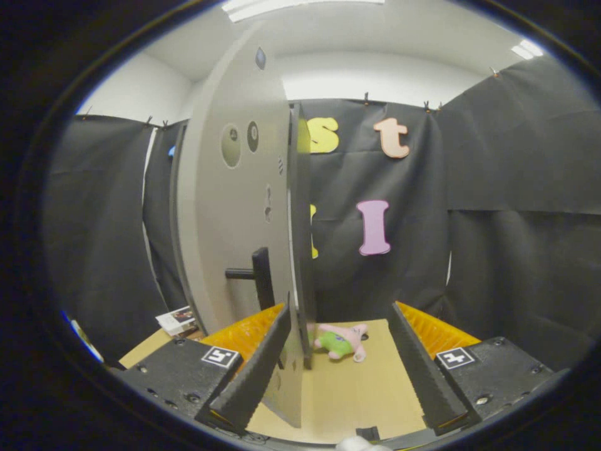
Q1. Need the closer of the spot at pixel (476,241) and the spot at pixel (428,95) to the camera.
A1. That's the spot at pixel (476,241).

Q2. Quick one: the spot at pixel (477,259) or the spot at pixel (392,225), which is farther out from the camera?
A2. The spot at pixel (392,225), I'd say.

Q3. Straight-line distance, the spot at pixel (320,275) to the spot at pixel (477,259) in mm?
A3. Somewhere around 769 mm.

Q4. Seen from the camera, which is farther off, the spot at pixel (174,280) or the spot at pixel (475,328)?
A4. I think the spot at pixel (174,280).

